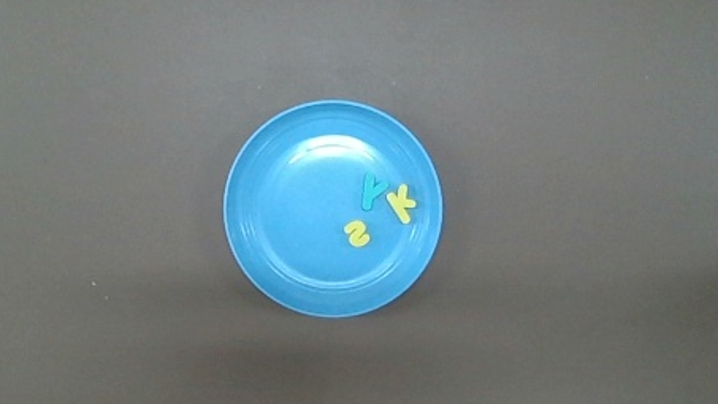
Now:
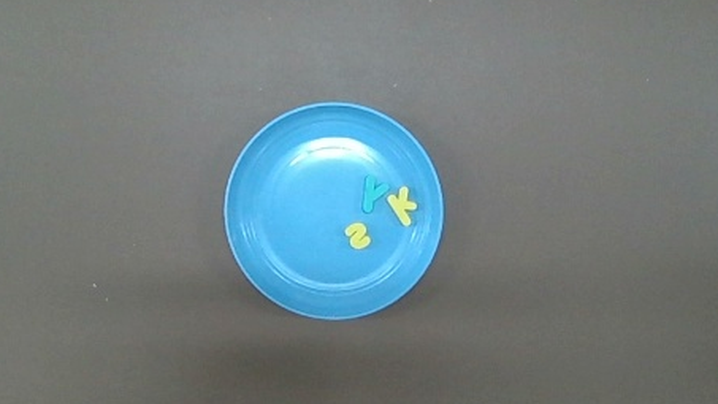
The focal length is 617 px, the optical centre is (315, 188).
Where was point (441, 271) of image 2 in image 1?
[440, 269]
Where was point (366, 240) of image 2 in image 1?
[366, 237]
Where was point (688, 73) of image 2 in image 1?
[687, 71]
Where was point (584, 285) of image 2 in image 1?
[583, 283]
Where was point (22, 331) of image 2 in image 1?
[21, 330]
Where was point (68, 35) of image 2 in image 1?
[67, 34]
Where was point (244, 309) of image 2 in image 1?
[244, 308]
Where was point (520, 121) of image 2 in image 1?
[519, 119]
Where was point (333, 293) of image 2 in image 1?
[332, 292]
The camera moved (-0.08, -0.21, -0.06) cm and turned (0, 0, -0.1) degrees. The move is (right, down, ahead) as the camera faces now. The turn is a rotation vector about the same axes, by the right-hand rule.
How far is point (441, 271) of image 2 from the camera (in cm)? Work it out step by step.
Same point in image 1: (440, 269)
Lens distortion: small
With the camera's turn undone = (440, 269) rotated by (0, 0, 0.1) degrees = (440, 269)
Disparity in y = 269 - 271 = -2 px, too small to triangulate
Estimated depth ~ 58.2 cm
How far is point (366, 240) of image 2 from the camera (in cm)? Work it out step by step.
Same point in image 1: (366, 237)
Lens distortion: small
With the camera's turn undone = (366, 237) rotated by (0, 0, 0.1) degrees = (366, 237)
Disparity in y = 237 - 240 = -3 px, too small to triangulate
Estimated depth ~ 57.2 cm
